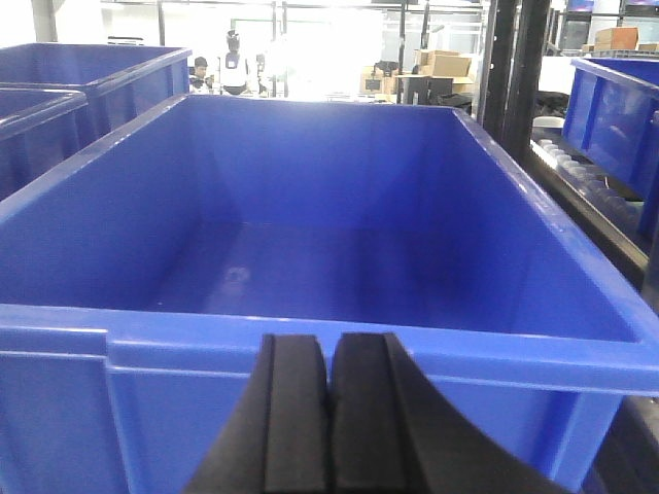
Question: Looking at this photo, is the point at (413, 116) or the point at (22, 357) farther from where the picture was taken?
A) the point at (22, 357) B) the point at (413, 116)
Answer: B)

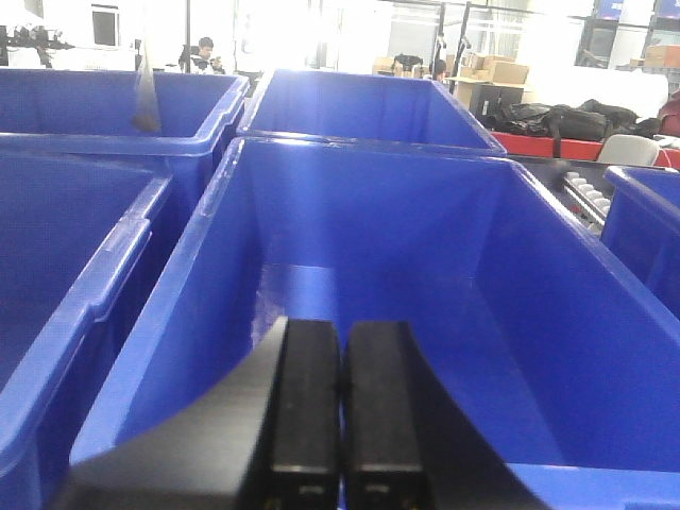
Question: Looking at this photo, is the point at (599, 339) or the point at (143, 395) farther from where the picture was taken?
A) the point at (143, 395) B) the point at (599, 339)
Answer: B)

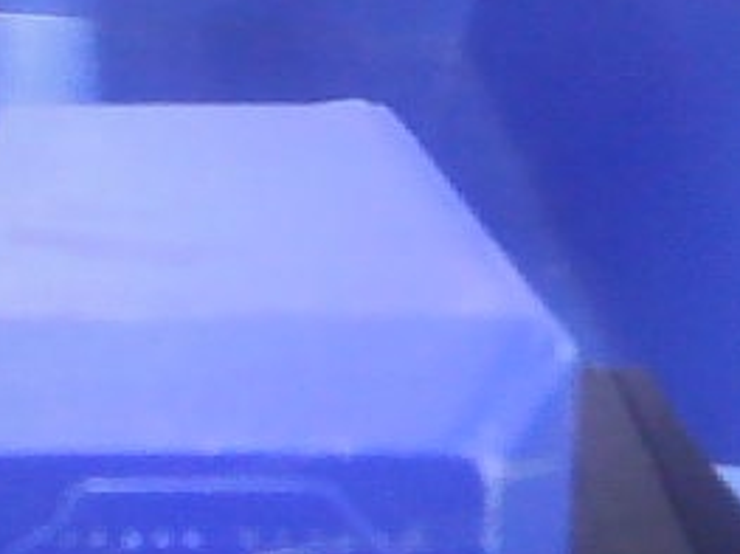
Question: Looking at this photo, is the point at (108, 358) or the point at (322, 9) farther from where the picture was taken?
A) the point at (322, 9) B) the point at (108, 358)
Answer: A)

